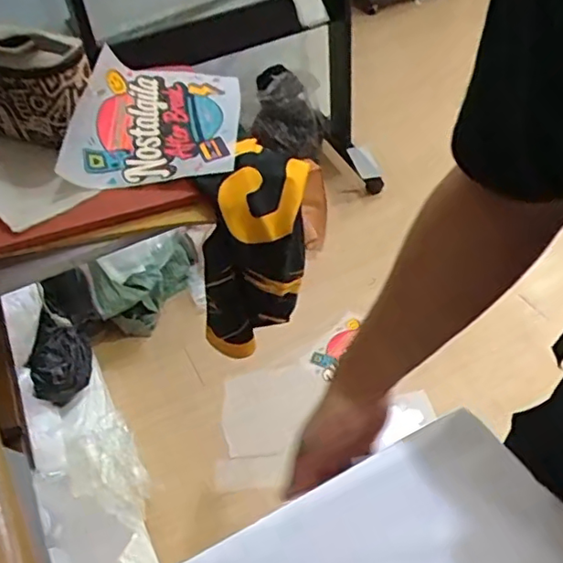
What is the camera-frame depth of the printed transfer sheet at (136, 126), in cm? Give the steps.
Edge pixels: (67, 126), (238, 126)
Physical size across the view ≈ 24.1 cm
Size in the image = 238 - 67 = 171 px
Focal length ≈ 600 px
Distance = focal length * physical size / size in the image = 600 * 24.1 / 171 = 84.6 cm
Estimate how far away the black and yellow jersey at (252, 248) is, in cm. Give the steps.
Edge pixels: (253, 139), (240, 358)
Physical size across the view ≈ 30.7 cm
Size in the image = sqrt((253 - 240)^2 + (358 - 139)^2) = 219 px
Distance = focal length * physical size / size in the image = 600 * 30.7 / 219 = 84.1 cm
